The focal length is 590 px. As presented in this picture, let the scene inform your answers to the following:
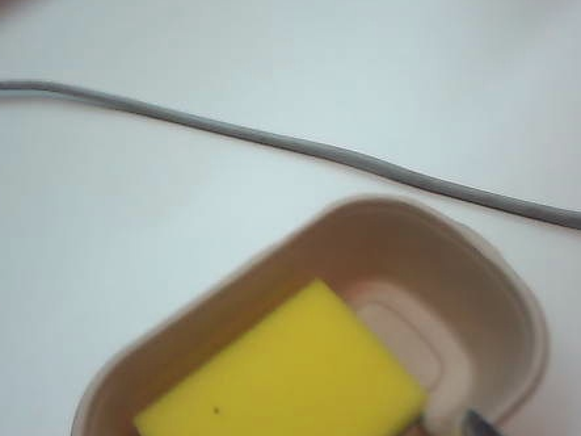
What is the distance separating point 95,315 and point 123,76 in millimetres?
188

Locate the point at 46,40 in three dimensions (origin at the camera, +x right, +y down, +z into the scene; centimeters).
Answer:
(-18.9, -13.7, 45.0)

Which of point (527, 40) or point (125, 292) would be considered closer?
point (125, 292)

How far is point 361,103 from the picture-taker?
392 millimetres

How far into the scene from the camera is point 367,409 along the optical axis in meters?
0.245

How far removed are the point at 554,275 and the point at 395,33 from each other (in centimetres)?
20.7

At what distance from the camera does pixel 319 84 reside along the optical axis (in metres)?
0.404

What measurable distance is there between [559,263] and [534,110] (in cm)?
10.9

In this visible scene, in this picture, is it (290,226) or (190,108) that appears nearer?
(290,226)

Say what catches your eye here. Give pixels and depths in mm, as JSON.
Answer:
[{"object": "box", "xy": [522, 326], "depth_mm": 269}, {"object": "cleaning sponge", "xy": [278, 411], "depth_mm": 246}]

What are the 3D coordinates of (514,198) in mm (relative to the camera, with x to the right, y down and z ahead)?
(126, -11, 341)

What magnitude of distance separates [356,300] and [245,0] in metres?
0.271

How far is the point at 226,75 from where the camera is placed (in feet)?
1.361

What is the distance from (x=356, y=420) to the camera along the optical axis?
0.797 ft

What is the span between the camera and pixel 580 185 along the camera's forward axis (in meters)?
0.345

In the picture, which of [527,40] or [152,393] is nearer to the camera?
[152,393]

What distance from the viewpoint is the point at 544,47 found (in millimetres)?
410

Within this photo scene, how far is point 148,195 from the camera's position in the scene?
0.359m
